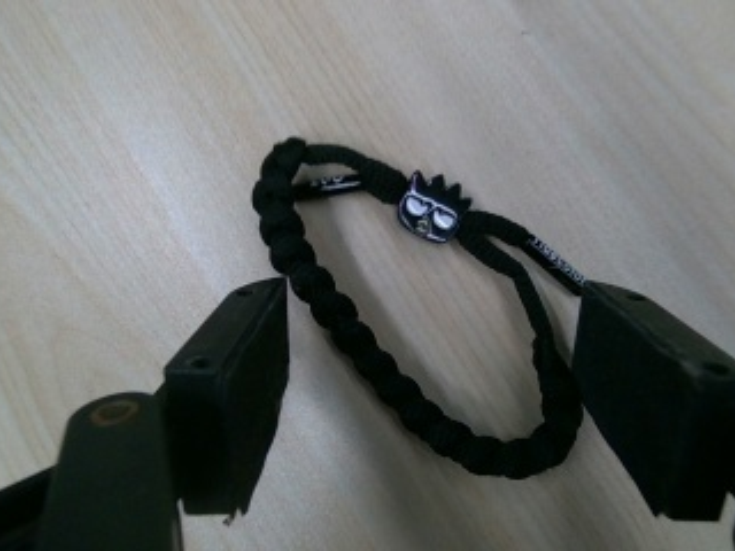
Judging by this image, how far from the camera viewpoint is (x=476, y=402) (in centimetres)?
11.3

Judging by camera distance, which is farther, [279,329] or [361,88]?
[361,88]

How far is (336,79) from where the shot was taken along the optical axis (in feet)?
0.383

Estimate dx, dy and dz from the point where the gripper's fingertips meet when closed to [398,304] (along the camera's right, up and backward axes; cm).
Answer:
(-0.5, 0.0, -0.3)

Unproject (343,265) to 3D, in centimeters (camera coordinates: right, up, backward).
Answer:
(-0.5, 0.2, -11.6)

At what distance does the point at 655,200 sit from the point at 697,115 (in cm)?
2.1

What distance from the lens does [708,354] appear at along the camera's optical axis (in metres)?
0.066

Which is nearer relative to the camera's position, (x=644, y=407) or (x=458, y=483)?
(x=644, y=407)

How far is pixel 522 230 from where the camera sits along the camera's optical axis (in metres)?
0.110

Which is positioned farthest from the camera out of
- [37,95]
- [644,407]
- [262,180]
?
[37,95]

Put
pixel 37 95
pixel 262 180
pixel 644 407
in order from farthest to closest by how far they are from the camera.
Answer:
pixel 37 95
pixel 262 180
pixel 644 407

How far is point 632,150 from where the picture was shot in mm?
111

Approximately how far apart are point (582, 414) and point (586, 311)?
34 mm

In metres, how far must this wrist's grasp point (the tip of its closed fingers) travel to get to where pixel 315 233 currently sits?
0.030

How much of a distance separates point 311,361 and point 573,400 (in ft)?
0.192

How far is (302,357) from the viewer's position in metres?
0.117

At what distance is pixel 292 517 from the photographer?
116 mm

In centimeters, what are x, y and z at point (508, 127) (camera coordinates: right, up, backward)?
(3.2, 3.4, -11.3)

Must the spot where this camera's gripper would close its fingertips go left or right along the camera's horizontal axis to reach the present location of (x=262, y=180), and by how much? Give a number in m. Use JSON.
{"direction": "left", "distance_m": 0.033}

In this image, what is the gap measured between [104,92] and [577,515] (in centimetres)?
14.9

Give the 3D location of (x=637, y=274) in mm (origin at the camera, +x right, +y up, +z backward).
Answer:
(61, 0, -110)

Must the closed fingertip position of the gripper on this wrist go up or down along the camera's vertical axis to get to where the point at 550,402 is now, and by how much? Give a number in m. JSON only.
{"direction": "down", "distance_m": 0.022}

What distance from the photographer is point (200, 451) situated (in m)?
0.066

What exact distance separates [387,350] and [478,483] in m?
0.037

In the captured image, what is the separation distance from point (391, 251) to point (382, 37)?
1.96 inches

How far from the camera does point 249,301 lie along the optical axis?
3.30 inches

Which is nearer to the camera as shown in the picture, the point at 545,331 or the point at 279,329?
the point at 279,329
